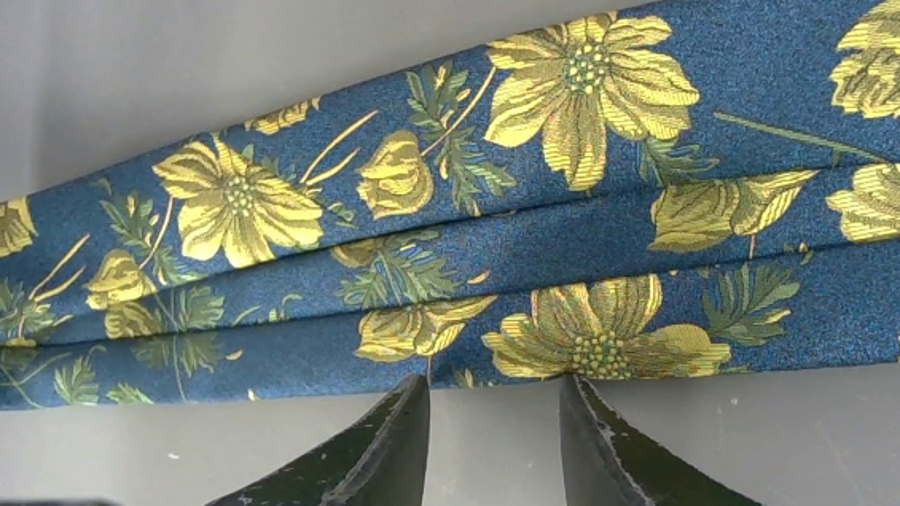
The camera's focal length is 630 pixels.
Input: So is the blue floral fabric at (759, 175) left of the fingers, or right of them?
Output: right
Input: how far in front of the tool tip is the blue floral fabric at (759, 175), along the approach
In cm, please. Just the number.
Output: 1.7
